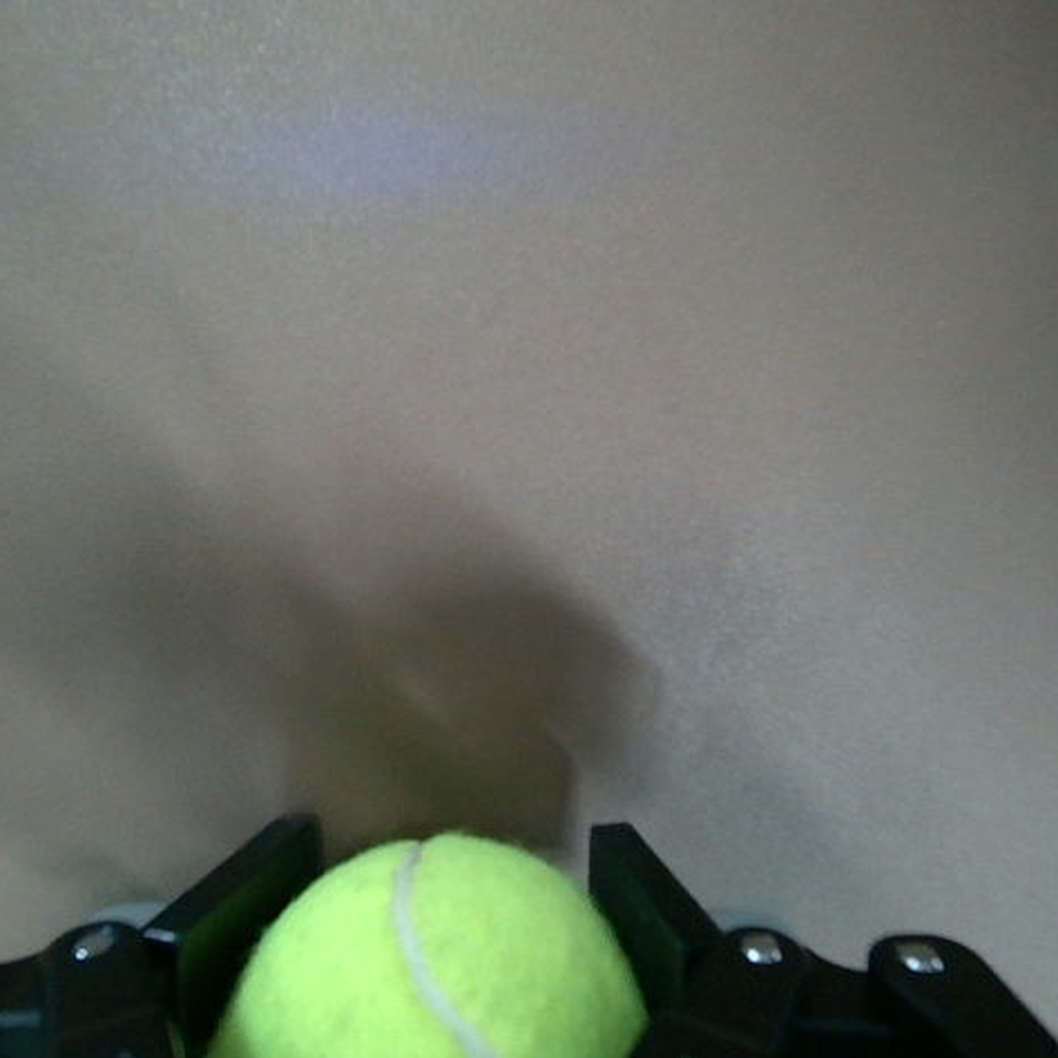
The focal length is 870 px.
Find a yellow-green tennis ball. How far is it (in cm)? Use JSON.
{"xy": [445, 954], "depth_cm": 10.7}
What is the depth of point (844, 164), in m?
0.137
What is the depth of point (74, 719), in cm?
13.6
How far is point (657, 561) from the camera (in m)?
0.147
